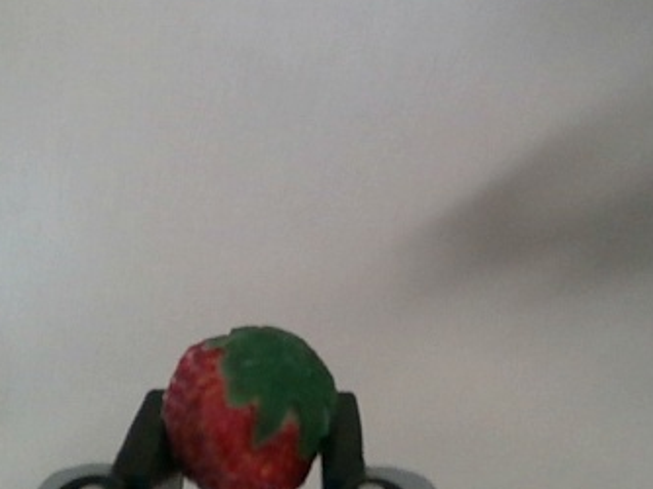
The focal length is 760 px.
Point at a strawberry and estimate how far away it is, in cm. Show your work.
Location: (249, 398)
Opposite edges: (171, 379), (320, 448)
Apparent size = √((320 − 171)² + (448 − 379)²) = 164 px
Actual size ≈ 3.1 cm
Distance = focal length × actual size / apparent size = 760 × 3.1 / 164 = 14.4 cm
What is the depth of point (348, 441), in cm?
13.7
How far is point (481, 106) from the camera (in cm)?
21.4
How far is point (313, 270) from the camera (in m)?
0.254
